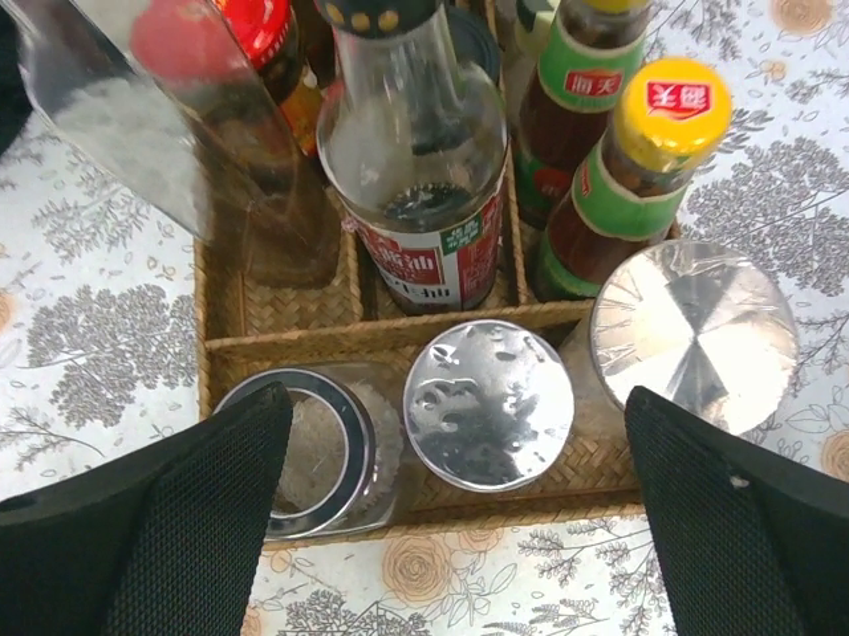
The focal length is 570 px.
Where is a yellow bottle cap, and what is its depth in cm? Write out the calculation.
Position in the image: (674, 105)
Edges: (640, 165), (704, 65)
Span in pixels = sqrt((704 - 640)^2 + (165 - 65)^2) = 119 px
True span ≈ 3.4 cm
Depth = focal length * true span / span in pixels = 570 * 3.4 / 119 = 16.3 cm
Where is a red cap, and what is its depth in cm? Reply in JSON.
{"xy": [182, 47], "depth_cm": 17.5}
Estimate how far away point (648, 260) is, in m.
0.19
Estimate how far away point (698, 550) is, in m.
0.10
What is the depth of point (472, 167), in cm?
18.3
